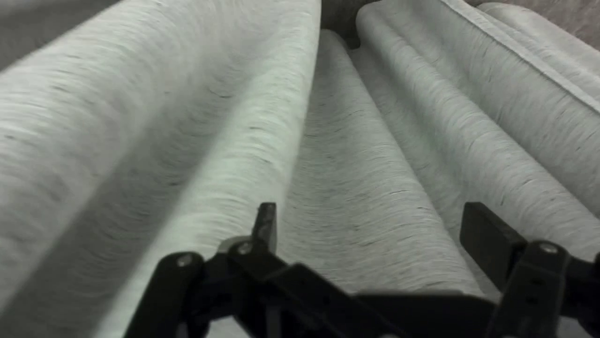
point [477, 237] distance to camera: 0.15 m
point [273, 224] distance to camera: 0.14 m
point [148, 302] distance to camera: 0.09 m
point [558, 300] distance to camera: 0.09 m
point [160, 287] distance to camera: 0.10 m
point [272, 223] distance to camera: 0.14 m
